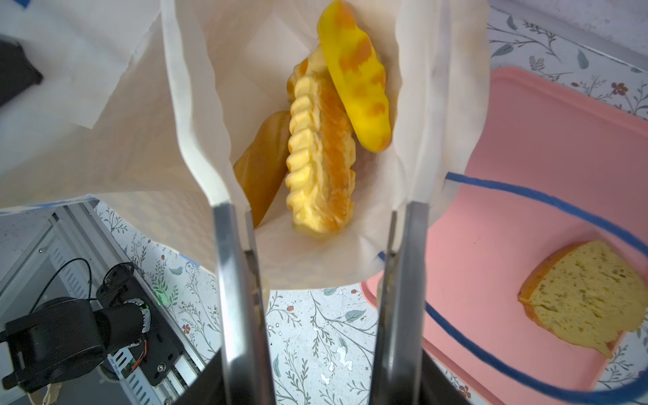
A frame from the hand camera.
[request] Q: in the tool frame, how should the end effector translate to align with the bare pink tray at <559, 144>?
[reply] Correction is 326 millimeters right and 9 millimeters up.
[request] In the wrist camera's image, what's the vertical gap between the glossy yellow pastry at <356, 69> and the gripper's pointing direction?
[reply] About 91 millimeters up.
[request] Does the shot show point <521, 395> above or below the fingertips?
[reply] Point <521, 395> appears below the fingertips in the shot.
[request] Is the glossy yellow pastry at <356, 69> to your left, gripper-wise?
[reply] nope
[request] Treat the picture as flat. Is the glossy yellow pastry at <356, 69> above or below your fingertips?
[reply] The glossy yellow pastry at <356, 69> appears above the fingertips in the picture.
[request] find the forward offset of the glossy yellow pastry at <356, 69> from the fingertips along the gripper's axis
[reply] I'd say 153 millimeters.
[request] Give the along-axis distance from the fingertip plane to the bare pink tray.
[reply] 239 millimeters in the pointing direction.
